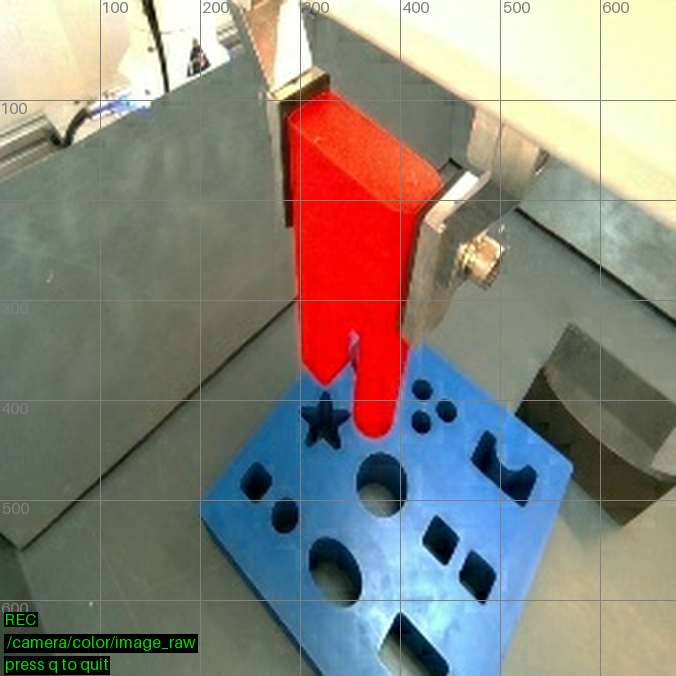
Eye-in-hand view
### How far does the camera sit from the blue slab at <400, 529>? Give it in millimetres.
330 mm.

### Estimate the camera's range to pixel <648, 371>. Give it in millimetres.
469 mm.

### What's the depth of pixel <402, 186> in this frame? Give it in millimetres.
123 mm.

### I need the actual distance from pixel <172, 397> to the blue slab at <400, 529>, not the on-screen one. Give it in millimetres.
248 mm.

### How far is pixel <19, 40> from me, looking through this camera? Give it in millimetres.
604 mm.

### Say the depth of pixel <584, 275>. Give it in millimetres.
541 mm.

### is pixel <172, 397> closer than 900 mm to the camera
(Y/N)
Y.

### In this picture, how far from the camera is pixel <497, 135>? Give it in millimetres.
95 mm.

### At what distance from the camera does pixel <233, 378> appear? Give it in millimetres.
453 mm.

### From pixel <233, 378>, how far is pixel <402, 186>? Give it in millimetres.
360 mm.

